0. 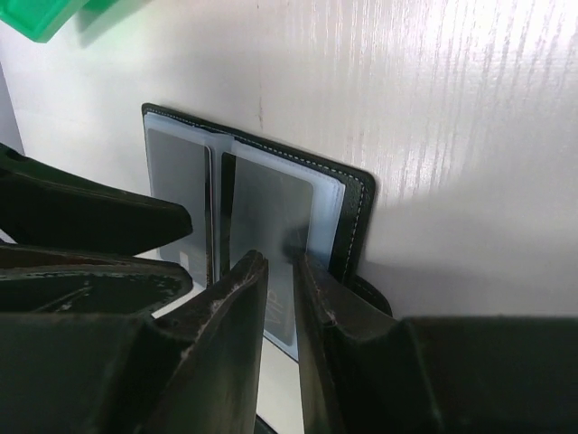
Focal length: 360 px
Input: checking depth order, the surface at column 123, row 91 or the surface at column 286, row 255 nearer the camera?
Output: The surface at column 286, row 255
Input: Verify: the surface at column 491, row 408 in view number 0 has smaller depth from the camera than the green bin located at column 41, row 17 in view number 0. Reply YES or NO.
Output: YES
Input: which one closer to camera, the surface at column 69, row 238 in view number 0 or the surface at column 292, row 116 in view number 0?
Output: The surface at column 292, row 116 in view number 0
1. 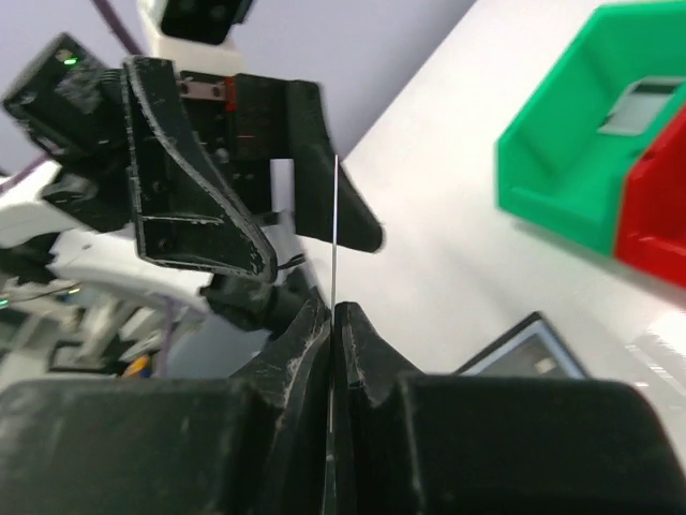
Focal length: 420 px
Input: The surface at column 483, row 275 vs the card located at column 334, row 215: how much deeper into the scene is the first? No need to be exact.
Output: 16 cm
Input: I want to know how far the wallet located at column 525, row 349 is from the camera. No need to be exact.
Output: 33 cm
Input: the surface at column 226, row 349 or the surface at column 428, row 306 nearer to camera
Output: The surface at column 428, row 306
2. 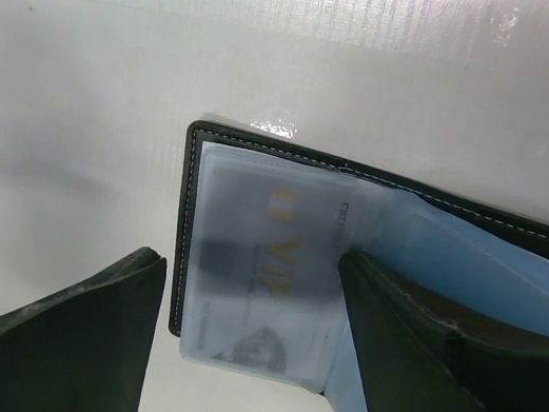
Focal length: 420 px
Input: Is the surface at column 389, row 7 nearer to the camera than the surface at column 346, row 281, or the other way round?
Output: The surface at column 389, row 7
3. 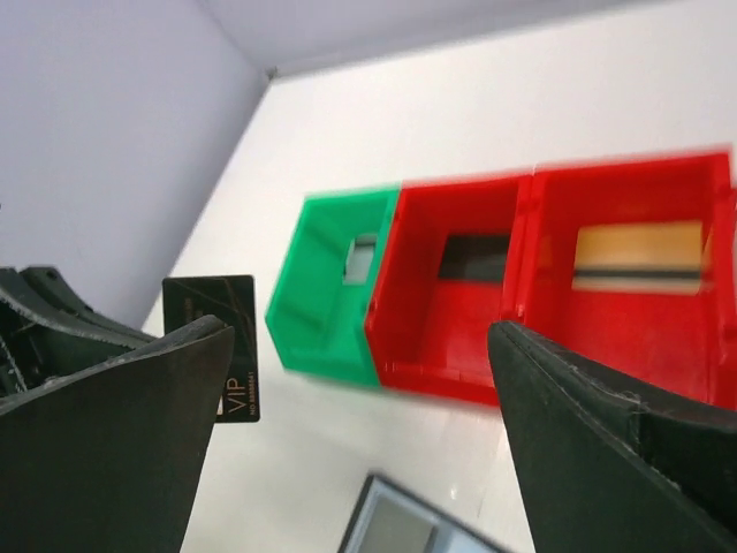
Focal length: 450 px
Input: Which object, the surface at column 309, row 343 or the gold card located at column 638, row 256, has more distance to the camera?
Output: The surface at column 309, row 343
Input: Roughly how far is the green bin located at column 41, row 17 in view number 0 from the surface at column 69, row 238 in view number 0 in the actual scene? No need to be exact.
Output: 16 cm
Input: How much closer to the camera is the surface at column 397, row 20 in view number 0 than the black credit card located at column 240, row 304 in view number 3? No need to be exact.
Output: 15 cm
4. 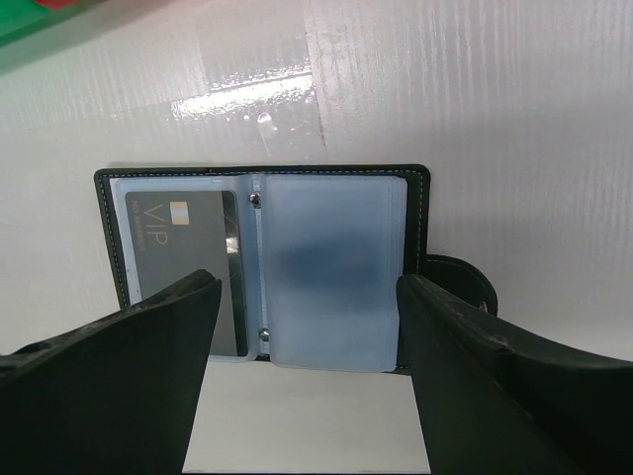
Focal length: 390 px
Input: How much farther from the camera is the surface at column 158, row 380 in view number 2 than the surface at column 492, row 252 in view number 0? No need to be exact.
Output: 12 cm
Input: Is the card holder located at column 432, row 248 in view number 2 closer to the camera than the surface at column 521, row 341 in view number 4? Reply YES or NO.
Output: NO
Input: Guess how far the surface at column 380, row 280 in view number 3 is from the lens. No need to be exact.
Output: 37 cm
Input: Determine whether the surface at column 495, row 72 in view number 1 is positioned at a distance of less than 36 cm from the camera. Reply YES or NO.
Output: NO
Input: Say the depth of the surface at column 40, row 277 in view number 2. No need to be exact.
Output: 23 cm
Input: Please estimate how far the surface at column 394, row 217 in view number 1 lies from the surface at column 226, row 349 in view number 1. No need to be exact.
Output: 38 cm
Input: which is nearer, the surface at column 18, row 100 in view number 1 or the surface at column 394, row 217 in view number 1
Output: The surface at column 18, row 100 in view number 1
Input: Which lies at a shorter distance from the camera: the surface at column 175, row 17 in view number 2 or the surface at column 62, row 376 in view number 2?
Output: The surface at column 62, row 376 in view number 2
